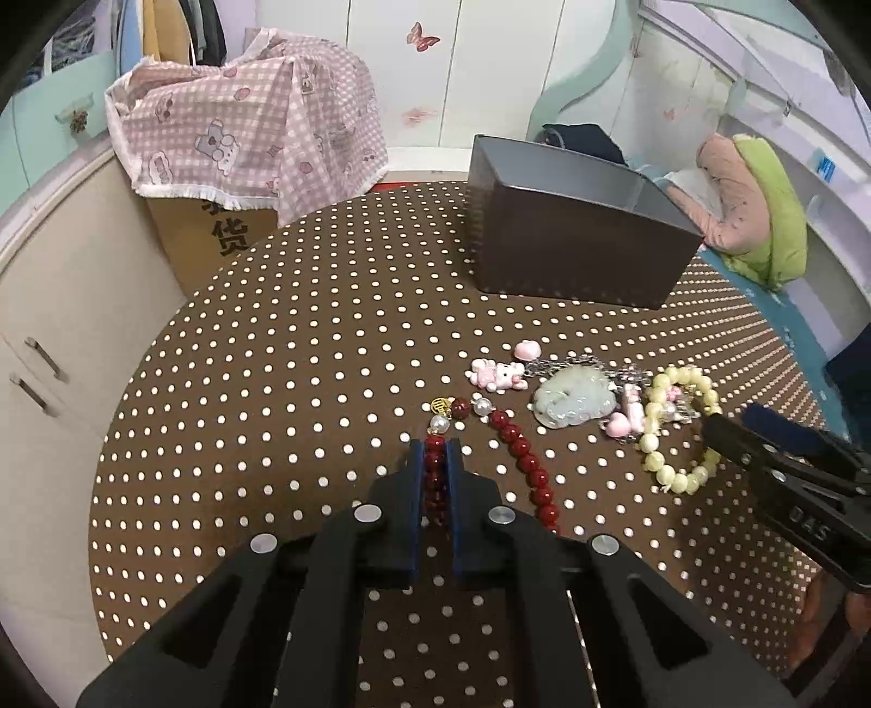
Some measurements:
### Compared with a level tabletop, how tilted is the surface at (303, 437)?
0 degrees

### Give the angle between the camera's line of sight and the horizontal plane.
52 degrees

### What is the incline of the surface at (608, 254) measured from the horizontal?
89 degrees

